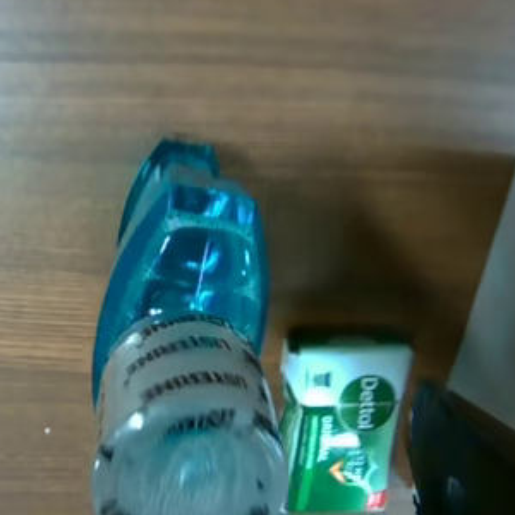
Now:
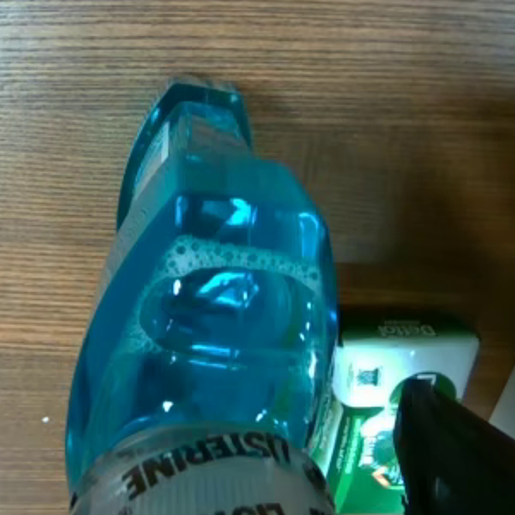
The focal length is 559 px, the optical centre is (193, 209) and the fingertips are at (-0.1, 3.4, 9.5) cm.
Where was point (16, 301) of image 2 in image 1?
[28, 320]
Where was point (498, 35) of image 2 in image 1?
[409, 107]
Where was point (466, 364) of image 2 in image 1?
[402, 369]
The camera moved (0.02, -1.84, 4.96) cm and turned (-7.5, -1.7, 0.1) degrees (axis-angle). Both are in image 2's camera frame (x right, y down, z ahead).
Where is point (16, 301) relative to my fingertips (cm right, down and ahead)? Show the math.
Same point in image 1: (28, 320)
Lens distortion: small
With the camera's turn undone = (28, 320) rotated by (7.5, 1.7, -0.1) degrees = (49, 245)
Disparity in y = 245 - 301 = -56 px
Pixels from centre = 245 - 209 = 36 px
Depth = (focal length × move down - pixels from centre × move ahead) / disparity = (559 × (-1.84) - 36 × 4.96) / (-56) = (-1028.56 - 178.56) / (-56) = -1207.12 / (-56) = 21.6 cm
Right of the camera = (x - centre x) × depth / focal length = (16 - 193) × 21.6 / 559 = -6.8 cm
Down from the camera = (y - centre y) × depth / focal length = (301 - 209) × 21.6 / 559 = 3.6 cm
From the fingertips = (right, down, depth) - fingertips = (-6.8, 3.6, 21.6) - (-0.1, 3.4, 9.5) = (-6.7, 0.2, 12.1) cm
Between the fingers? no
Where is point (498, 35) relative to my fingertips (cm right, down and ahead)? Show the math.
Same point in image 1: (409, 107)
Lens distortion: small
With the camera's turn undone = (409, 107) rotated by (7.5, 1.7, -0.1) degrees = (436, 27)
Disparity in x = 436 - 498 = -62 px
Pixels from centre = 436 - 193 = 243 px
Depth = (focal length × move right - pixels from centre × move ahead) / disparity = (559 × 0.02 - 243 × 4.96) / (-62) = (11.18 - 1205.28) / (-62) = -1194.1 / (-62) = 19.3 cm
Right of the camera = (x - centre x) × depth / focal length = (498 - 193) × 19.3 / 559 = 10.5 cm
Down from the camera = (y - centre y) × depth / focal length = (35 - 209) × 19.3 / 559 = -6.0 cm
From the fingertips = (right, down, depth) - fingertips = (10.5, -6.0, 19.3) - (-0.1, 3.4, 9.5) = (10.6, -9.4, 9.8) cm
Between the fingers? no
